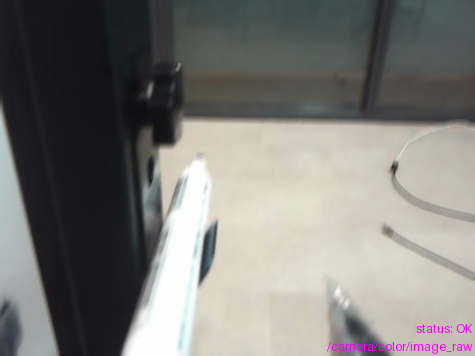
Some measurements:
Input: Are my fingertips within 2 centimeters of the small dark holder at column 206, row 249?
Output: no
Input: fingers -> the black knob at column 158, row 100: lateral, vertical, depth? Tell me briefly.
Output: Looks like 1 centimeter left, 4 centimeters up and 3 centimeters forward.
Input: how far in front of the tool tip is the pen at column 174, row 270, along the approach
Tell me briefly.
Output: The pen at column 174, row 270: 2 centimeters.
